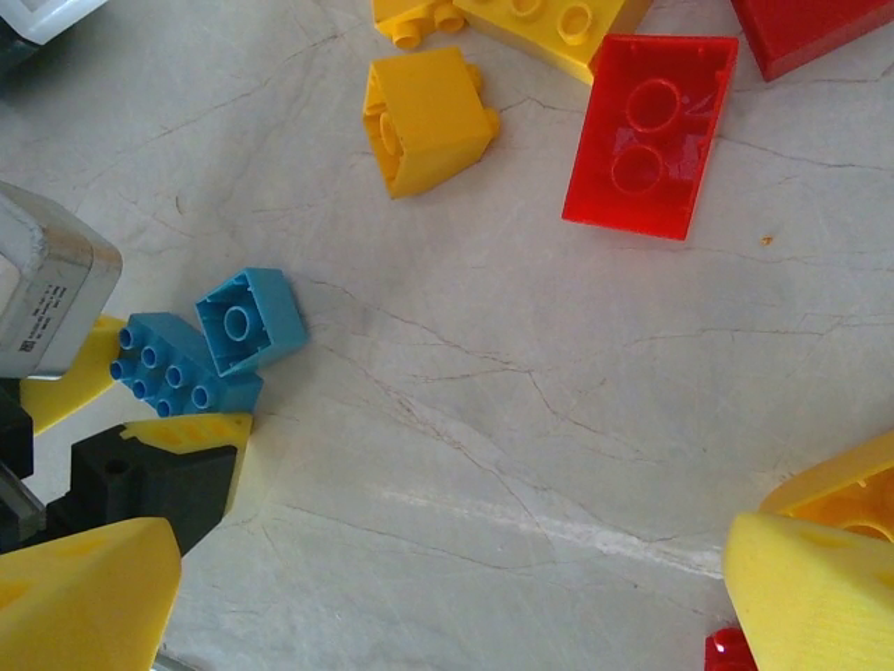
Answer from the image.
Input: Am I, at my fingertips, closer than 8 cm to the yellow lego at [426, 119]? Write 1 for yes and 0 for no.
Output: 0
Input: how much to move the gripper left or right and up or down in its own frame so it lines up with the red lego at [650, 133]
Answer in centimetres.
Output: right by 5.1, then up by 5.8
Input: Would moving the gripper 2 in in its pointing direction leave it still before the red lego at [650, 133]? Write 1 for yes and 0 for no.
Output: 1
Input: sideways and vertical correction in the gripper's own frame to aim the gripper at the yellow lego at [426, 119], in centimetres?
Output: left by 0.6, then up by 5.9
